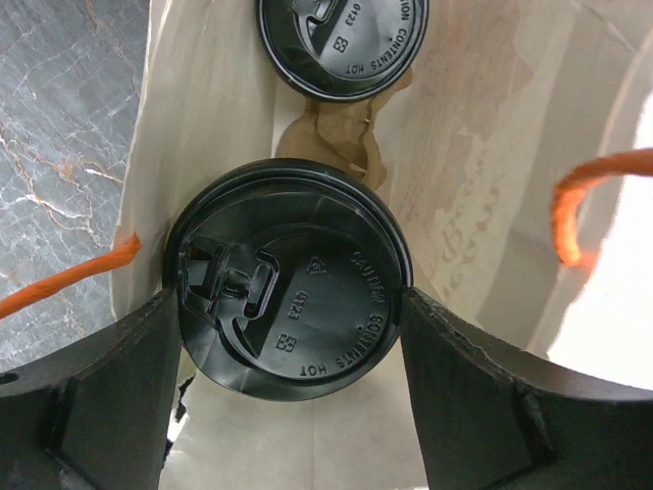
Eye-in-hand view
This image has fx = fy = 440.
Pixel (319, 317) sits 149 millimetres from the camera.
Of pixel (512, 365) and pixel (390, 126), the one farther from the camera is pixel (390, 126).
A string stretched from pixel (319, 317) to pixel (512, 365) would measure 75 millimetres.
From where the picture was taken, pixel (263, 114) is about 266 millimetres away.
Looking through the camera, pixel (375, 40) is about 224 millimetres away.
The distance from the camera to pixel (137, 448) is 98 millimetres.
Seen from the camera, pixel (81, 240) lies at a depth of 300 millimetres.
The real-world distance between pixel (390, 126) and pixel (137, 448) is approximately 246 millimetres.
